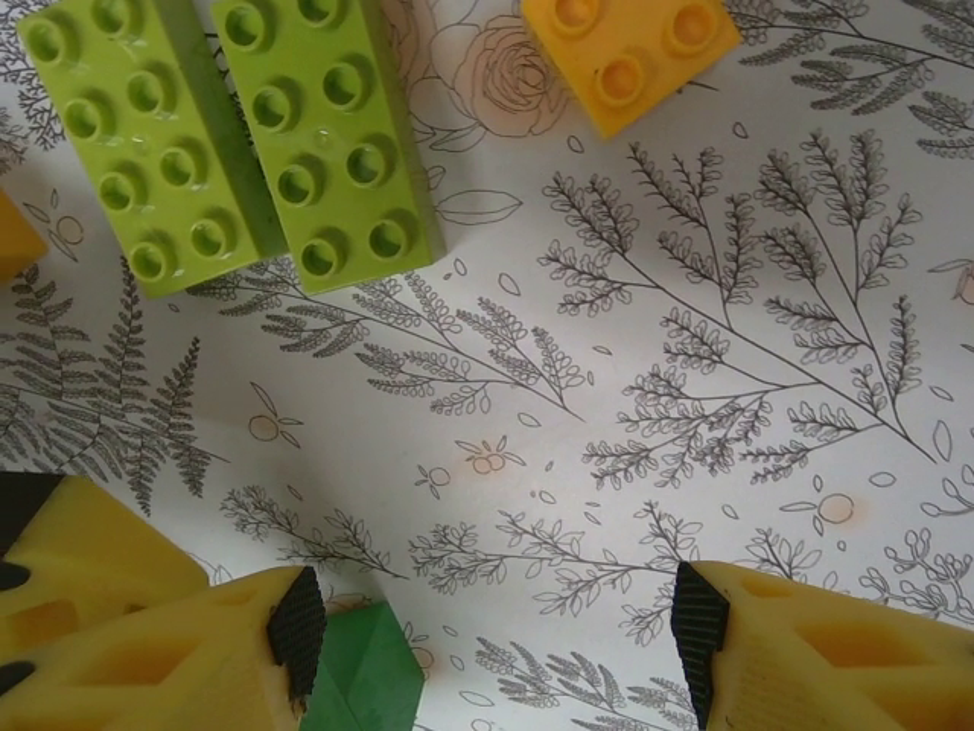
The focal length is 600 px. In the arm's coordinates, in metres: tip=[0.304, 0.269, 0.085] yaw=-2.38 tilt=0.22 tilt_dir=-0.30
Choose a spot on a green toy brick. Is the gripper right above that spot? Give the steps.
Green toy brick: pixel (370, 676)
Spot straight below the gripper: (523, 432)
Error right in the picture ≈ -0.041 m
Error up in the picture ≈ -0.065 m
Picture right, in the arm's axes = (cos(yaw), sin(yaw)) = (cos(-2.38), sin(-2.38)) = (-0.724, -0.690)
Picture up, in the arm's axes = (-sin(yaw), cos(yaw)) = (0.690, -0.724)
Move = error right * picture right + error up * picture up = -0.041 * (-0.724, -0.690) + (-0.065) * (0.690, -0.724) = (-0.015, 0.075) m
Goal = tip + move = (0.304, 0.269) + (-0.015, 0.075) = (0.289, 0.344) m
Distance to move = sqrt((-0.015)^2 + 0.075^2) = 0.076 m
Lined up (within 0.02 m)? 0.076 >= 0.02, so no
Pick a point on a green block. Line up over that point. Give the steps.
Green block: pixel (127, 67)
Spot straight below the gripper: (523, 432)
Error right in the picture ≈ -0.083 m
Error up in the picture ≈ 0.089 m
Picture right, in the arm's axes = (cos(yaw), sin(yaw)) = (cos(-2.38), sin(-2.38)) = (-0.724, -0.690)
Picture up, in the arm's axes = (-sin(yaw), cos(yaw)) = (0.690, -0.724)
Move = error right * picture right + error up * picture up = -0.083 * (-0.724, -0.690) + 0.089 * (0.690, -0.724) = (0.122, -0.007) m
Goal = tip + move = (0.304, 0.269) + (0.122, -0.007) = (0.426, 0.262) m
Distance to move = sqrt(0.122^2 + (-0.007)^2) = 0.122 m
Lined up before the move (within 0.02 m)? 0.122 >= 0.02, so no
